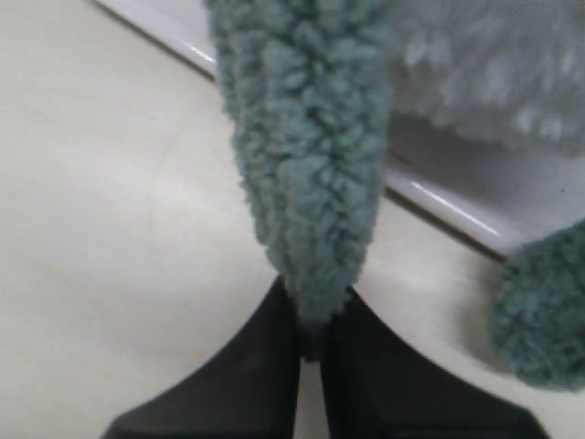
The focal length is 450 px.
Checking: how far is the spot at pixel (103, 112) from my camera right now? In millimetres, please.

Around 146 mm.

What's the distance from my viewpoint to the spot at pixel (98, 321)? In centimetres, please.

I'd say 13.6 cm.

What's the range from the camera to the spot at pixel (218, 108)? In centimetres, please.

The camera is 14.2 cm from the spot at pixel (218, 108).

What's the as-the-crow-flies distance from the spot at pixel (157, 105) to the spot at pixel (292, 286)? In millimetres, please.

Roughly 84 mm in a straight line.

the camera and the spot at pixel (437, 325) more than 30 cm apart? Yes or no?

no

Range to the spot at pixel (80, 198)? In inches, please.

About 5.6 in from the camera.

